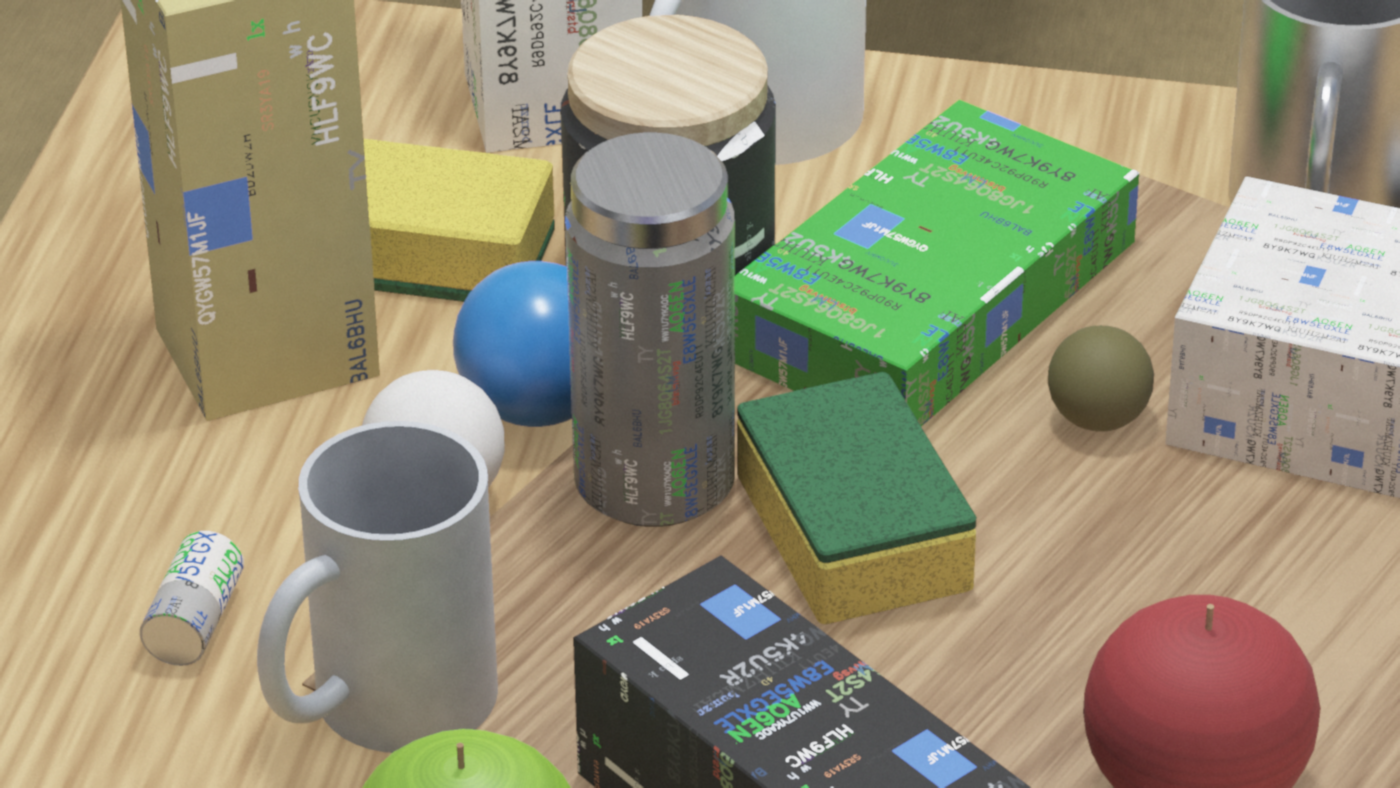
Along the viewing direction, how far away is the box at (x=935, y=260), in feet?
6 ft or so.
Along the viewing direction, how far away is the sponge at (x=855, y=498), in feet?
5 ft or so.
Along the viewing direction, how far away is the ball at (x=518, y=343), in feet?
5 ft or so.
